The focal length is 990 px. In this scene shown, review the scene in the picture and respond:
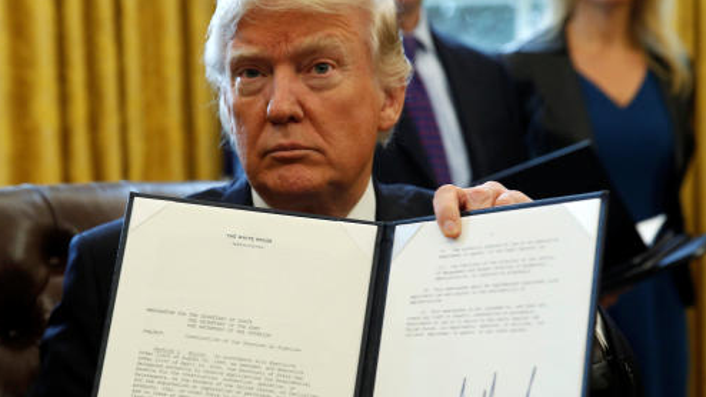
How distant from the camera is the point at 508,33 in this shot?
3870mm

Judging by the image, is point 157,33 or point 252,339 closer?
point 252,339

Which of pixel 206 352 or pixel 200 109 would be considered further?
pixel 200 109

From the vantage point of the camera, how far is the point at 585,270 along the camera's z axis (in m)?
1.08

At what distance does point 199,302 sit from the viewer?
1.21m

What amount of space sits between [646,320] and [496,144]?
2.39 ft

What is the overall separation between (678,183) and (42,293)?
1806 millimetres

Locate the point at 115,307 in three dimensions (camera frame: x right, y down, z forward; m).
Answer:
(-0.29, 0.13, 1.20)

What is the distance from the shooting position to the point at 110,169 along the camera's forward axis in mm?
2981

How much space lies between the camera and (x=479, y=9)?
3839mm

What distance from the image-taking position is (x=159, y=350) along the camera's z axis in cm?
118

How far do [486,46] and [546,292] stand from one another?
2.85 m

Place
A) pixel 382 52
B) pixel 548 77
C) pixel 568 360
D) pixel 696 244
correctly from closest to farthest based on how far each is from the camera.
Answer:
pixel 568 360 < pixel 382 52 < pixel 696 244 < pixel 548 77

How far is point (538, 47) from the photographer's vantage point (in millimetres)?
2793

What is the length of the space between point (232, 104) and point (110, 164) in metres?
1.53

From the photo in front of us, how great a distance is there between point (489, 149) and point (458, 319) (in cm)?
135

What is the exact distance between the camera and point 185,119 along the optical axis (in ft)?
10.2

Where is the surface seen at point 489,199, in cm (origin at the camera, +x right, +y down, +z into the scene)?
(18, 0, 129)

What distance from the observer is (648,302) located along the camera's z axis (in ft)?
9.15

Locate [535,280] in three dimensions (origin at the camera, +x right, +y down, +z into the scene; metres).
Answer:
(0.20, 0.09, 1.11)

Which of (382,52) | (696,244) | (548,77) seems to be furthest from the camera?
(548,77)

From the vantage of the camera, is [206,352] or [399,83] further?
[399,83]

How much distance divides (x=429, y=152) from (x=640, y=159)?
0.73 meters
